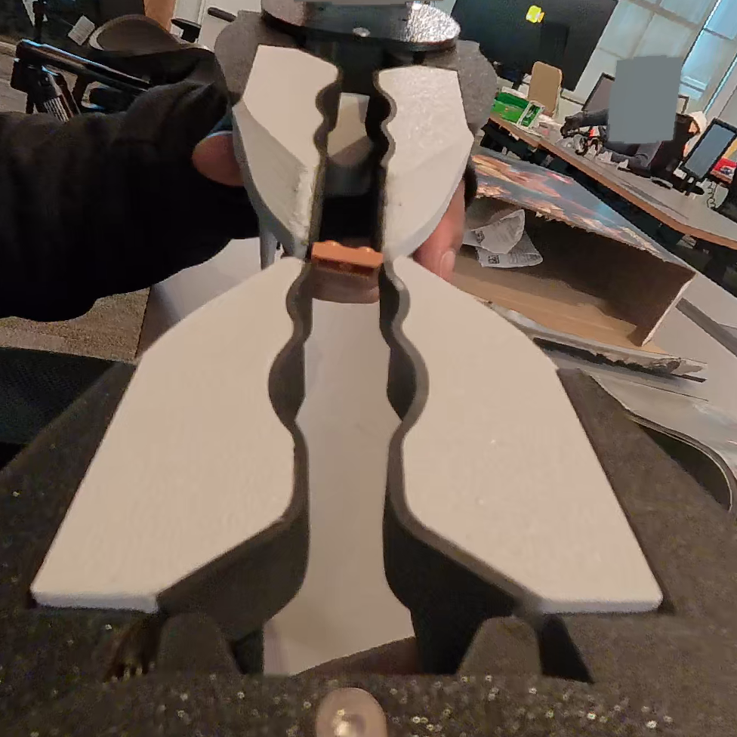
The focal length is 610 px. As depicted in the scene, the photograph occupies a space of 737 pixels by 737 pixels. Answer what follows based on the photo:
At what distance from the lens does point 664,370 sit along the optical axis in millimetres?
496

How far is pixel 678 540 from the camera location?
7.4 cm

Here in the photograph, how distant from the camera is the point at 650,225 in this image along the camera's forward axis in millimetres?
2615

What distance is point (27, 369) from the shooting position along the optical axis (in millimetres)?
416

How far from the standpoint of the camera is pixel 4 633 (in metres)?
0.061

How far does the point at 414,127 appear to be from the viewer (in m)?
0.165

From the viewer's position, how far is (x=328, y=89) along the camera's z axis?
0.576ft
